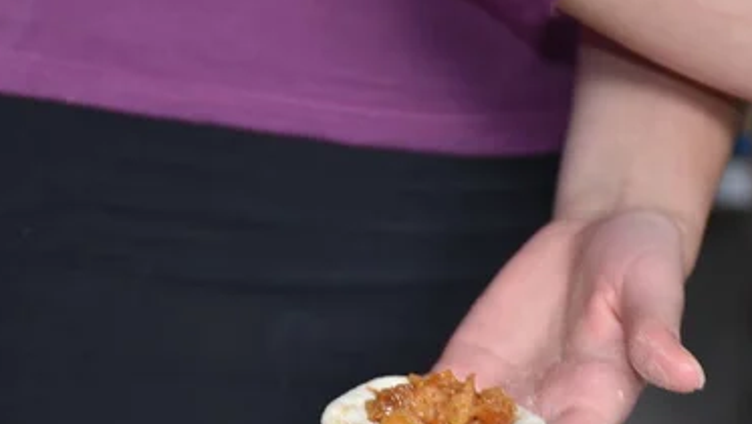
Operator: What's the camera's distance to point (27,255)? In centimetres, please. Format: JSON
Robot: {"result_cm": 107.3}
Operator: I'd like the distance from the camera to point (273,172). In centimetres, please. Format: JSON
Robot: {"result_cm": 108.2}
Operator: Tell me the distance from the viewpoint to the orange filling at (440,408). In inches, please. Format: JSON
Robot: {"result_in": 39.3}
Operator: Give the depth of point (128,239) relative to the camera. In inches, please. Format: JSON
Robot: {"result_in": 42.4}
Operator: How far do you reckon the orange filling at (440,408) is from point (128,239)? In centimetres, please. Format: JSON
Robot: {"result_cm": 17.2}
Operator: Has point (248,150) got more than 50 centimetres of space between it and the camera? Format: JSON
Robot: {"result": true}
